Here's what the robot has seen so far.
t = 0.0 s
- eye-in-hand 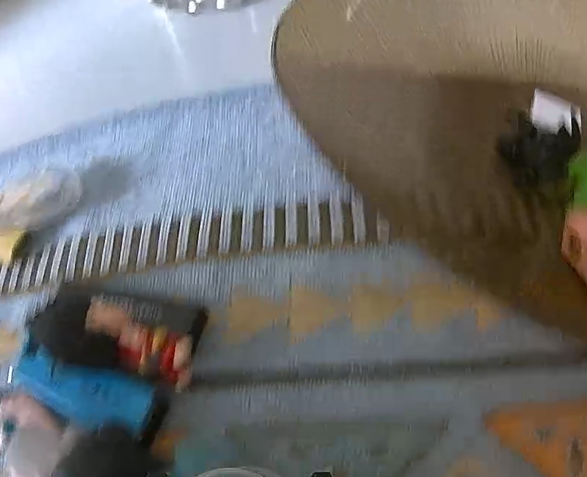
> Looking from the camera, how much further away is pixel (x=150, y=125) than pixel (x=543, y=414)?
4.8 in
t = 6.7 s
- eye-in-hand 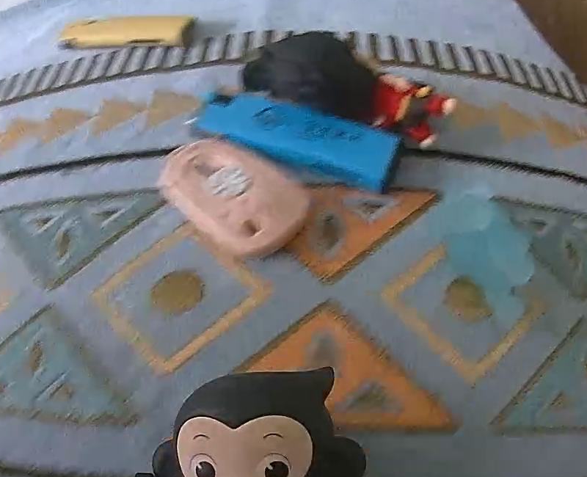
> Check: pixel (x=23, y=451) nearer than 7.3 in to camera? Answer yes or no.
yes
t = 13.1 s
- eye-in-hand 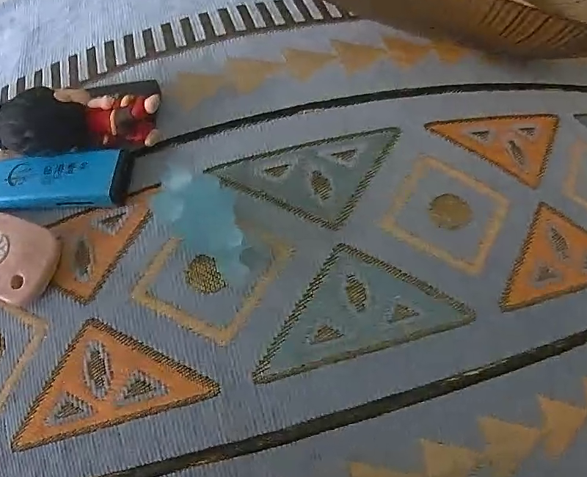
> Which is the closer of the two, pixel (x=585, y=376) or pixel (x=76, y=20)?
pixel (x=585, y=376)
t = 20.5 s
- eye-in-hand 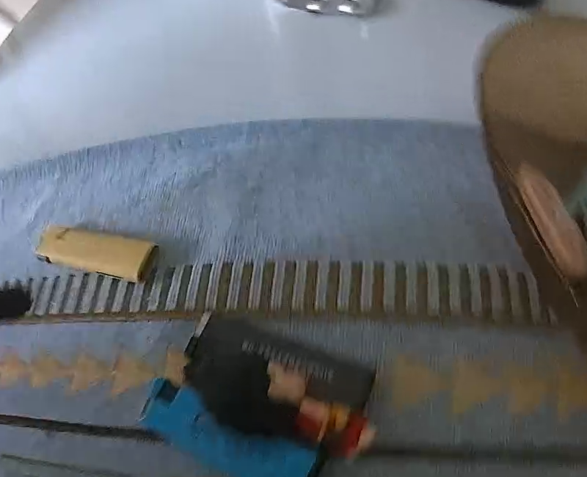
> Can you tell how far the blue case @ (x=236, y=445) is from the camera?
6.4 in
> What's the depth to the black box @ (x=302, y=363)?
7.0 in
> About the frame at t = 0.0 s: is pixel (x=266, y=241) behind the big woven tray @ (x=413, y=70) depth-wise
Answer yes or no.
no
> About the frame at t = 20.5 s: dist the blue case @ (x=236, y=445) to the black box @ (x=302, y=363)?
1.7 in
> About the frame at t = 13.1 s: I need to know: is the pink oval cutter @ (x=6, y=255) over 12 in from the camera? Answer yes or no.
no
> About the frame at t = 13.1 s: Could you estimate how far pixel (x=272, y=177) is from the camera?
7.2 in
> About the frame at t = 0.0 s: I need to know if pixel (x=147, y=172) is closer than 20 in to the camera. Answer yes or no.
yes
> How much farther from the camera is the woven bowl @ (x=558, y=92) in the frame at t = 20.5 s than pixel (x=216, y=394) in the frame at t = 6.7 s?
5.3 in
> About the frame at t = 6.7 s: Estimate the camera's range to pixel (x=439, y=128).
7.4 in
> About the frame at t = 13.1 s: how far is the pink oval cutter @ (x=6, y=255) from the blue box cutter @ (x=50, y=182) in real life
1.4 in
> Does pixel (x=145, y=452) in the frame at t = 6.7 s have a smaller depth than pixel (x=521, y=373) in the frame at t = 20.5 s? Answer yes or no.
yes
